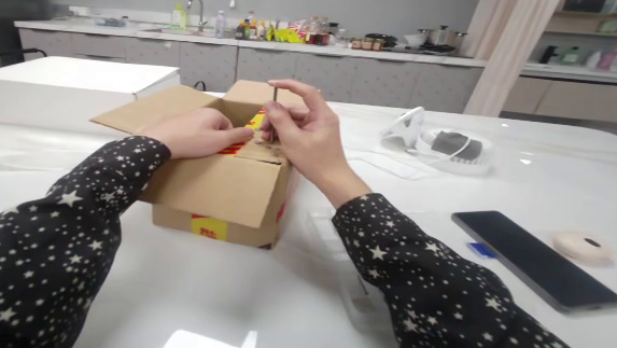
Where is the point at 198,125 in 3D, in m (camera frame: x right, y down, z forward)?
(-0.111, -0.062, 0.324)

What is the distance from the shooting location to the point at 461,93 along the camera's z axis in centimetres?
243.1

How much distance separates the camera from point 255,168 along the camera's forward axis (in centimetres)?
33.1

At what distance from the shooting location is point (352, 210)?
1.107 feet

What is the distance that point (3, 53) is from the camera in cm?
213.8

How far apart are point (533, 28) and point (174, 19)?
2513 mm

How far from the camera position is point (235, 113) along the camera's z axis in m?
0.534

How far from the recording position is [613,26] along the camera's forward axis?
265.0 centimetres

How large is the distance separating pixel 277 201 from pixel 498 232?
0.326 metres

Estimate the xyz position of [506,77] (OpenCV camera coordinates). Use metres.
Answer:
(1.245, -0.813, 2.173)

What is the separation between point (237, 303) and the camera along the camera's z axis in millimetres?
366

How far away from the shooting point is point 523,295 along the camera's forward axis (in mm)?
448

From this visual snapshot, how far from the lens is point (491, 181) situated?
705 mm

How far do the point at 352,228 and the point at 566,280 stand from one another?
0.285 metres

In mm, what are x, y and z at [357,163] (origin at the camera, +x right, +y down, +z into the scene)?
(87, -29, 663)
